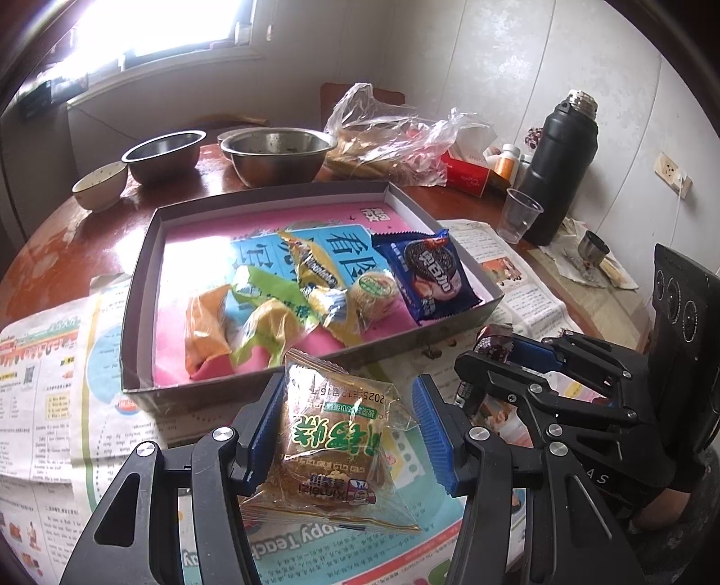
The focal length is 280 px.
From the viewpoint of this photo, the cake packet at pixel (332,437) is 9 cm away.
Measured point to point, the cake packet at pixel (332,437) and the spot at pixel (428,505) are 11 cm apart.
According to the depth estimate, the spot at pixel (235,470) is 7 cm from the camera.
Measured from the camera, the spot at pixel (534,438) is 9 cm away.
